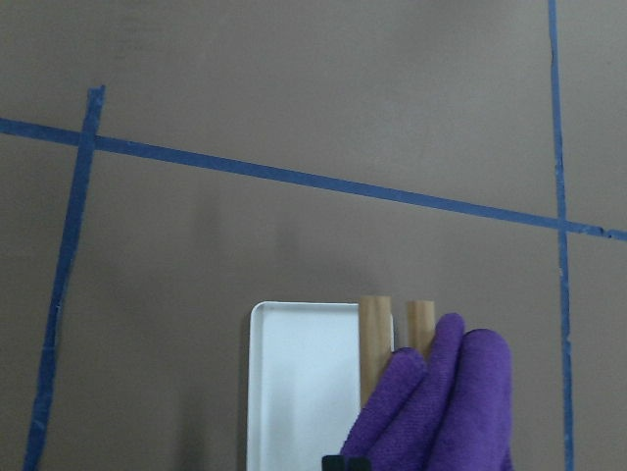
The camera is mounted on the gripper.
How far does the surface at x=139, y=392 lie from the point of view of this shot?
About 0.295 meters from the camera.
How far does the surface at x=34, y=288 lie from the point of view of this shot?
About 0.287 meters from the camera.
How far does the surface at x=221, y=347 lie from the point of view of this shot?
About 0.314 meters from the camera.
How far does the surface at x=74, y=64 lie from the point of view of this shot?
About 0.315 meters from the camera.
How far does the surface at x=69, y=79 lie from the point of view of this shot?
About 0.313 meters from the camera.
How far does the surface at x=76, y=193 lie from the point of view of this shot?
About 0.303 meters from the camera.
